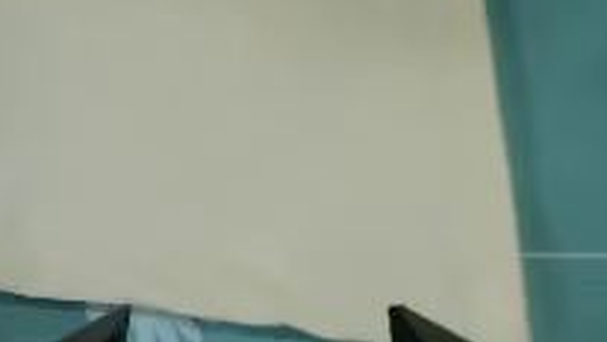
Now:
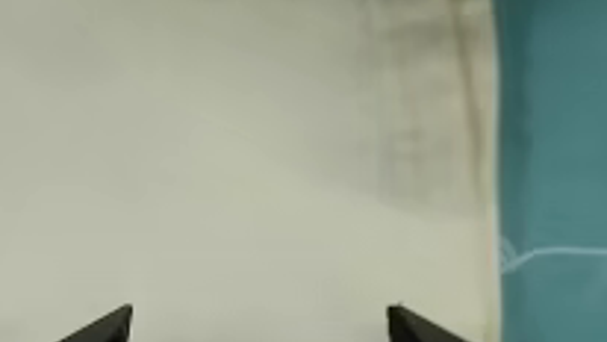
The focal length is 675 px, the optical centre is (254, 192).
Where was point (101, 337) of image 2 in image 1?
on the gripper
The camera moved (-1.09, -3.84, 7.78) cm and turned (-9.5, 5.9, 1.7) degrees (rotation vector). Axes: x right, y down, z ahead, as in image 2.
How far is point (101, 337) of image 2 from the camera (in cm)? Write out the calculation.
In image 1: it moves with the camera, so can't triangulate
Estimated depth ≈ 16.8 cm
